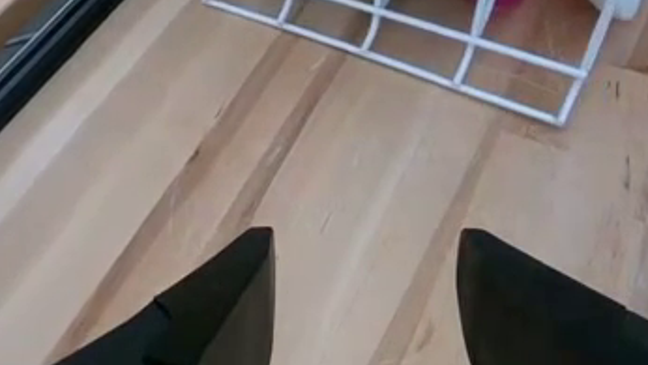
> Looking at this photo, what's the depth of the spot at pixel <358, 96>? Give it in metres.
0.429 metres
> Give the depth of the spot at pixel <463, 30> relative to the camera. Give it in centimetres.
45.2 centimetres
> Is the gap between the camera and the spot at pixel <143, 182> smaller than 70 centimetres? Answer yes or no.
yes
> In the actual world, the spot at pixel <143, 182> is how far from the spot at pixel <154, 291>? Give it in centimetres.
7.9 centimetres
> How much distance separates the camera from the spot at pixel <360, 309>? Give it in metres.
0.348 metres
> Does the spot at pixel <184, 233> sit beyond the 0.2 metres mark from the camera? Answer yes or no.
yes
